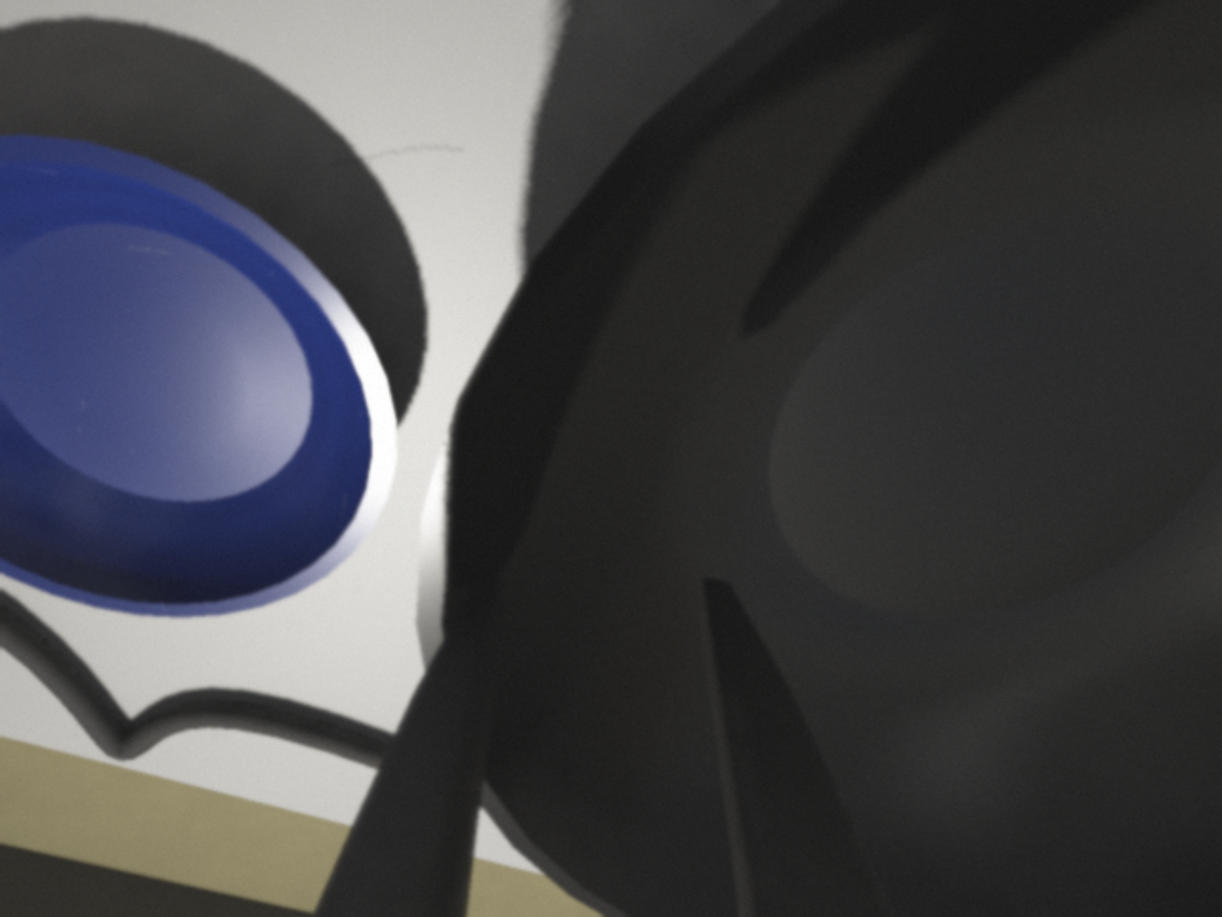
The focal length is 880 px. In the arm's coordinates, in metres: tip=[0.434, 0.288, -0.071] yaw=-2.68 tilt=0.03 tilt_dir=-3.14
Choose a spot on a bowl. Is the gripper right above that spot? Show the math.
Bowl: pixel (877, 461)
Where the gripper would land: (597, 493)
Offset right in the picture ≈ 0.048 m
Offset up in the picture ≈ -0.006 m (measured parallel to the ground, though from here the point appears above the landing spot)
Picture right, in the arm's axes = (cos(yaw), sin(yaw)) = (cos(-2.68), sin(-2.68)) = (-0.895, -0.445)
Picture up, in the arm's axes = (-sin(yaw), cos(yaw)) = (0.445, -0.895)
Move = offset right × picture right + offset up × picture up = 0.048 × (-0.895, -0.445) + (-0.006) × (0.445, -0.895) = (-0.046, -0.016) m
Goal = tip + move = (0.434, 0.288) + (-0.046, -0.016) = (0.388, 0.272) m
Distance to move = √((-0.046)² + (-0.016)²) = 0.049 m
Lined up (within 0.02 m)? 0.049 ≥ 0.02, so no
